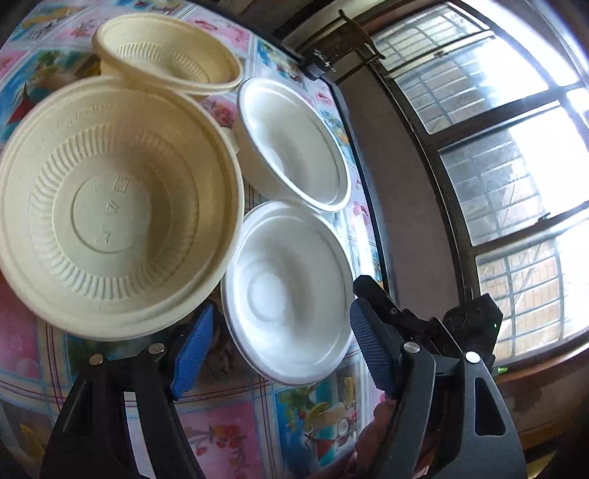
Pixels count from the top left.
1. Can you tell me which is farther away, the surface at [428, 89] or the surface at [300, 301]?
the surface at [428, 89]
2. So how much further back is the surface at [438, 192] than the surface at [117, 225], then? Measure in centimetres.
roughly 81.2 cm
3. distance from the surface at [300, 301] to the surface at [247, 406]? Measure in centimetres.
roughly 9.7 cm
4. What's the distance between the surface at [117, 225] and the surface at [438, 192]? Measure in centimetres.
roughly 116.1 cm
5. Who's closer to the camera, the surface at [247, 406] or the surface at [415, 167]?
the surface at [247, 406]
6. The surface at [325, 259] from the surface at [415, 167], distance? Measure in centimetres.
roughly 107.0 cm
